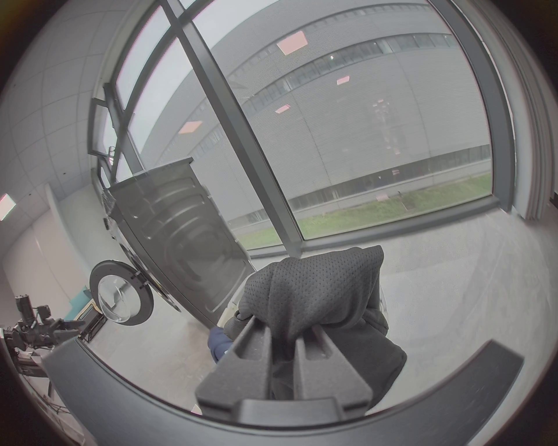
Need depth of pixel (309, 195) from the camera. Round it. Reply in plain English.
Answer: Relative to the camera, pixel (309, 195) sits at a depth of 0.92 m.
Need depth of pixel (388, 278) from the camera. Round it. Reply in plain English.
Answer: Relative to the camera, pixel (388, 278) sits at a depth of 0.57 m.
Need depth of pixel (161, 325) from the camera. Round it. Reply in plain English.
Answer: Relative to the camera, pixel (161, 325) sits at a depth of 0.90 m.
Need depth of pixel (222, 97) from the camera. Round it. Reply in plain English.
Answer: Relative to the camera, pixel (222, 97) sits at a depth of 0.64 m.
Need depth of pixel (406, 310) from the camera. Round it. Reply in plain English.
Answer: Relative to the camera, pixel (406, 310) sits at a depth of 0.41 m.
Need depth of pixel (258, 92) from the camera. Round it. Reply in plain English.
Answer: Relative to the camera, pixel (258, 92) sits at a depth of 0.67 m.
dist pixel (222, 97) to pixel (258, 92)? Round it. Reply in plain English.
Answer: Pixel (222, 97) and pixel (258, 92) are 0.20 m apart.
